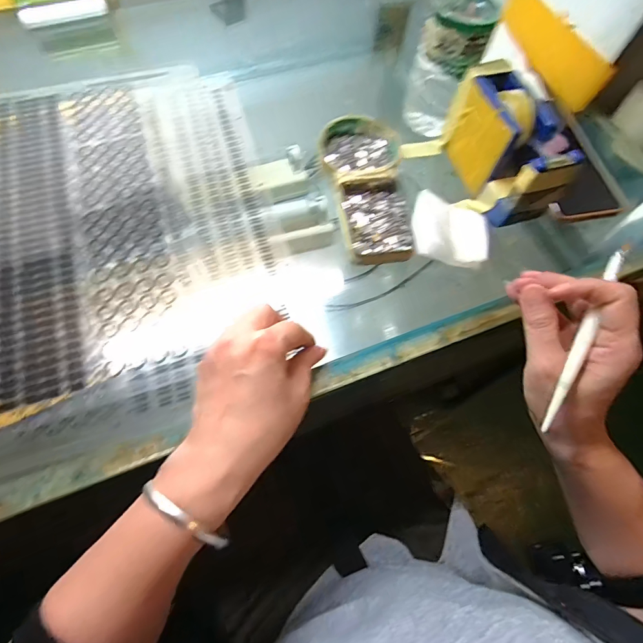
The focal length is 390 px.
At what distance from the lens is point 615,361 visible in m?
0.245

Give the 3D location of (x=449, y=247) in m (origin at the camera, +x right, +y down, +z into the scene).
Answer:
(0.116, -0.067, 0.353)

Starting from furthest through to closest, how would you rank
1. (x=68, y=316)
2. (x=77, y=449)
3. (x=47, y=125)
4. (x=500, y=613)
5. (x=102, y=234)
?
(x=47, y=125) > (x=102, y=234) > (x=68, y=316) > (x=77, y=449) > (x=500, y=613)

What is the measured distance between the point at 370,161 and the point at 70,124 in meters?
0.321

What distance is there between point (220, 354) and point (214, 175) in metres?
0.234

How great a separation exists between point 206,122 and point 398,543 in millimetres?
494

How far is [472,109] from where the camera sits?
0.364 metres

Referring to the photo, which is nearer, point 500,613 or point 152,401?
point 500,613

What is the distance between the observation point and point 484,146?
1.196ft

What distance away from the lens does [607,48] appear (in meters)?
0.435

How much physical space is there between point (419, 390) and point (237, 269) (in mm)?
839

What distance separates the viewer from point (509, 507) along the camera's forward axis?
1.000 metres

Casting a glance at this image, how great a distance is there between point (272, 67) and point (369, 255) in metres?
0.532

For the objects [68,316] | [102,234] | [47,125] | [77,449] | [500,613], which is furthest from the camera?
[47,125]

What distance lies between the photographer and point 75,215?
362 mm

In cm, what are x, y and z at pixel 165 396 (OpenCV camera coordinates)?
(-11.9, 5.7, 29.5)

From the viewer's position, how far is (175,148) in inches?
15.88

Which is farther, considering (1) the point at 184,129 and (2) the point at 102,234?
(1) the point at 184,129

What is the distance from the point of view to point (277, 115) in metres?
0.743

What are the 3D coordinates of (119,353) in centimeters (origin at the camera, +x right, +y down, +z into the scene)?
(-16.0, 2.5, 30.7)

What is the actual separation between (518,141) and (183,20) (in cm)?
57.2

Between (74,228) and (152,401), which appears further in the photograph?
(74,228)

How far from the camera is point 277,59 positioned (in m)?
0.684
